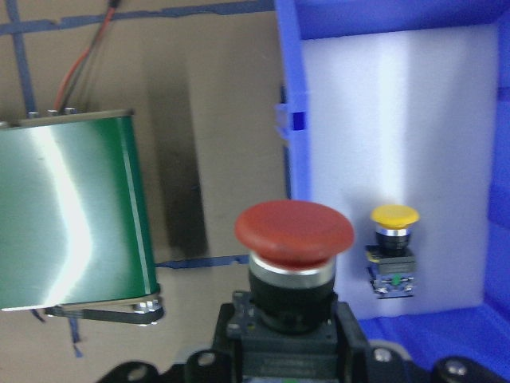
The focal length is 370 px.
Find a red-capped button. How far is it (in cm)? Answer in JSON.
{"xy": [296, 234], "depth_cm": 12.9}
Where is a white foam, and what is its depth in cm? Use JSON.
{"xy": [402, 101], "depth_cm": 31.8}
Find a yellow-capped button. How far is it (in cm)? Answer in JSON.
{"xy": [390, 215], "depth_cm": 31.7}
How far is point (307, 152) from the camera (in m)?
0.218
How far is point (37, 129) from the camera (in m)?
0.280
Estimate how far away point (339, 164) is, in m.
0.330
